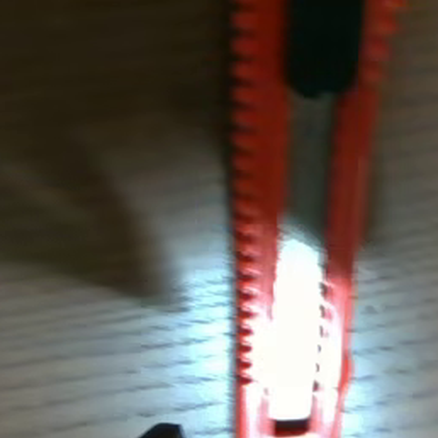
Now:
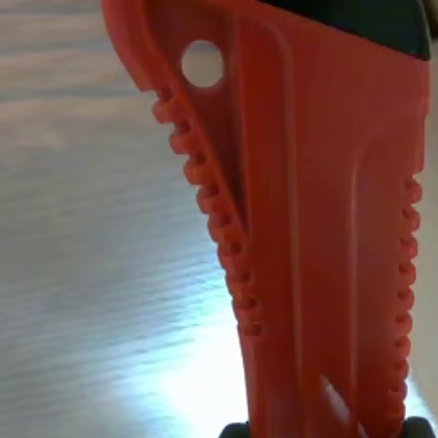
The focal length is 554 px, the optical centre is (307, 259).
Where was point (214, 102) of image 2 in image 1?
moved
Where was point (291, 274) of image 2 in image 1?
moved
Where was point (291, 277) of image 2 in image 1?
moved
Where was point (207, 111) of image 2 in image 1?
moved
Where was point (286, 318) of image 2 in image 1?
moved
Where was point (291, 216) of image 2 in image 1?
moved
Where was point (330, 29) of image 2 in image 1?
moved
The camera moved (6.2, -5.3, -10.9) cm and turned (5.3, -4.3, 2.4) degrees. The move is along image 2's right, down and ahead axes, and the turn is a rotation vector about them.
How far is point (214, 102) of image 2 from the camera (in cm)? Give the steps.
Match in image 1: it moved, so can't triangulate
Depth by eye ≈ 7.4 cm
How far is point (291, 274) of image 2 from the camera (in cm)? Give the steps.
Match in image 1: it moved, so can't triangulate
Depth by eye ≈ 7.9 cm
